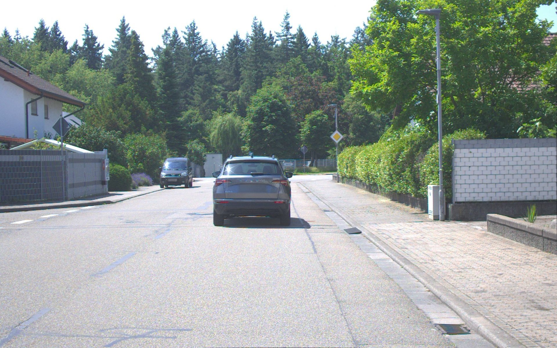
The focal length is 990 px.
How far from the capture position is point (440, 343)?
8223 millimetres

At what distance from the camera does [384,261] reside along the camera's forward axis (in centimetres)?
1476

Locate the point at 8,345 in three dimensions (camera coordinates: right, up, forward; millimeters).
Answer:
(-2185, -1422, 8114)

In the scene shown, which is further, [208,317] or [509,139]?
[509,139]

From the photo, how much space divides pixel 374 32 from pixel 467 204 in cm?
639

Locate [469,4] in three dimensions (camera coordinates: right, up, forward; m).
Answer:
(4.93, 4.22, 25.38)

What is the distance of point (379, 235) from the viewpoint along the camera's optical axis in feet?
62.1

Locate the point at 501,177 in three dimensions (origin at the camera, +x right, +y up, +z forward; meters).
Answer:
(5.14, -0.17, 22.70)

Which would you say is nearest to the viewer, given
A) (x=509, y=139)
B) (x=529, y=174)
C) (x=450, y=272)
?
(x=450, y=272)

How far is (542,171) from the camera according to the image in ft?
74.4

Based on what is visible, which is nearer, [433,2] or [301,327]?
[301,327]

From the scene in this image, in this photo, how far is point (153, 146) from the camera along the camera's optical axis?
66442 mm

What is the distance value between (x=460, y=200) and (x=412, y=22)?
18.6ft

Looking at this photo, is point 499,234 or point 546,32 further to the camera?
point 546,32

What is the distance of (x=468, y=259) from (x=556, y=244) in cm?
139

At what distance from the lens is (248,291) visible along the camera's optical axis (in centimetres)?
1122

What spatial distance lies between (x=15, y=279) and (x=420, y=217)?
13486 mm

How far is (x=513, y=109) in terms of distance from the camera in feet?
82.6

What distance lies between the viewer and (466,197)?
22.7m

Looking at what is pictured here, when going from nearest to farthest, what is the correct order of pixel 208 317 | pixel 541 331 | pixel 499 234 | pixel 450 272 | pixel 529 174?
pixel 541 331
pixel 208 317
pixel 450 272
pixel 499 234
pixel 529 174

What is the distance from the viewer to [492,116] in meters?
25.9

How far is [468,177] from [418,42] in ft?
21.4

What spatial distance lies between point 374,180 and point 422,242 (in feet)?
83.3
